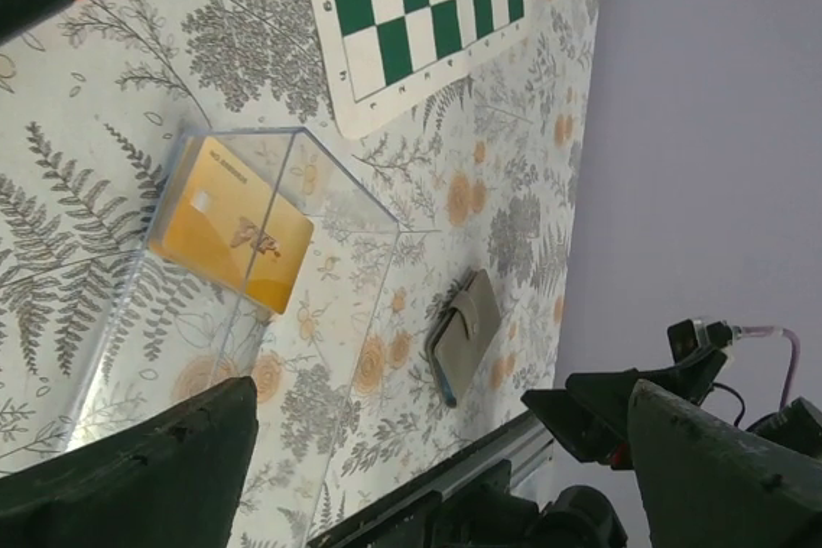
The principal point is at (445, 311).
Query: in camera coordinates (x right, y down, z forward), what is the position of the orange-yellow credit card? use cm.
Result: -10.6, -3.4, 27.6
